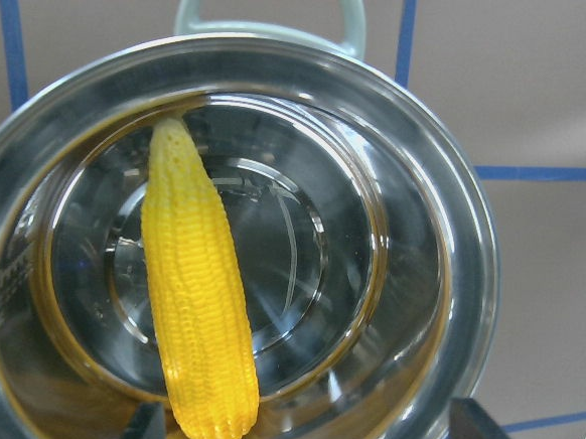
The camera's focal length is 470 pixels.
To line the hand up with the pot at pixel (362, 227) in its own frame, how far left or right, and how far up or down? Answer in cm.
Right 4.4 centimetres and up 5.5 centimetres
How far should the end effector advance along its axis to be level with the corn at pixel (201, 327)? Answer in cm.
7.1 centimetres
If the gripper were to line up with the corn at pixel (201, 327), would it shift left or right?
Left
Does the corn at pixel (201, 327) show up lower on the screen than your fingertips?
No
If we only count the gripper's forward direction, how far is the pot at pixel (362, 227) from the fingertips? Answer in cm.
11.9 centimetres
